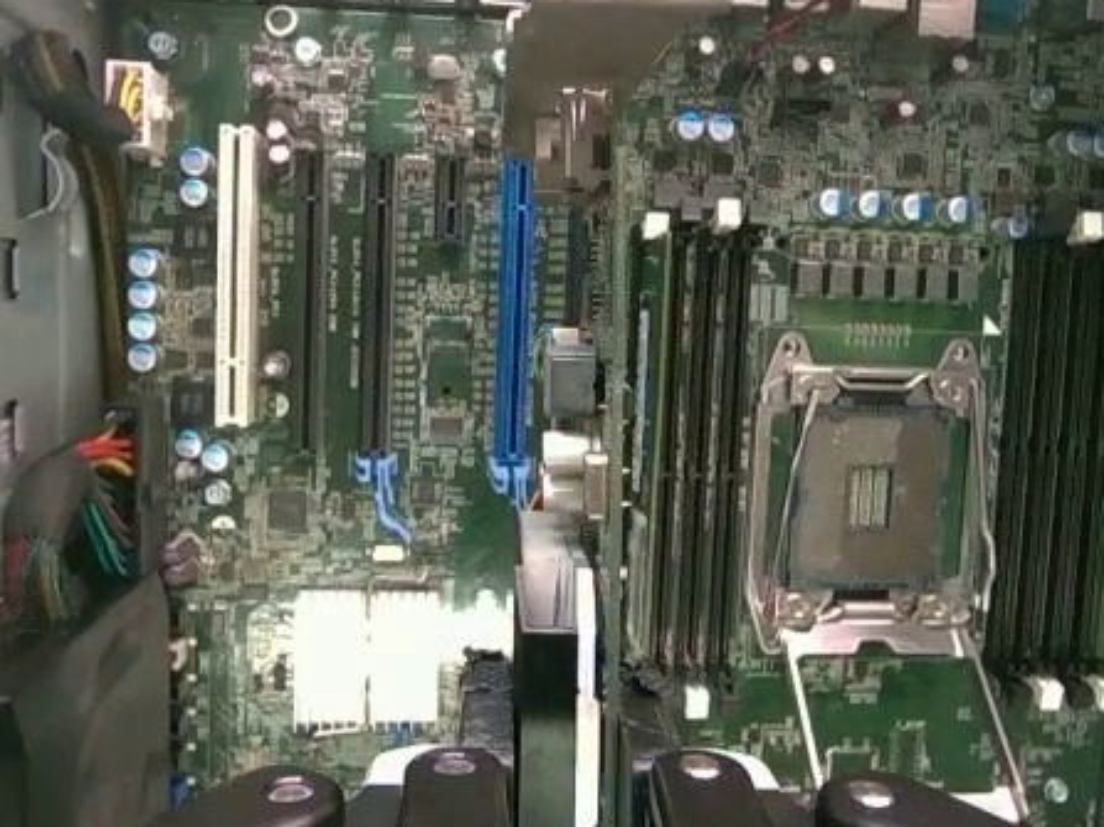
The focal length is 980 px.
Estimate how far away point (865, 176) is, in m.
0.302
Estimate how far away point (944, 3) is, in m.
0.270
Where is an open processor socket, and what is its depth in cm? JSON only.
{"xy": [870, 487], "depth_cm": 30.9}
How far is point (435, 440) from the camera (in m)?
0.297
